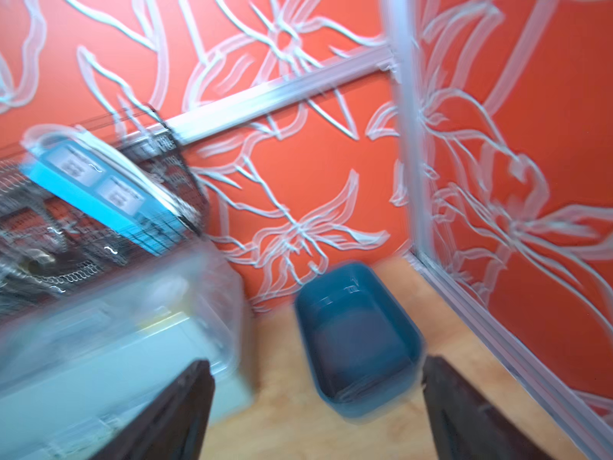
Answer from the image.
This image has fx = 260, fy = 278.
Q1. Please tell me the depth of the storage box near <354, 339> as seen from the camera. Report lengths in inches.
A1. 18.1 inches

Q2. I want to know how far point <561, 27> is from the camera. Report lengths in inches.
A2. 8.4 inches

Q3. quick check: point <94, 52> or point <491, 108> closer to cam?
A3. point <491, 108>

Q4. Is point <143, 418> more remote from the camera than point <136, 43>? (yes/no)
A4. no

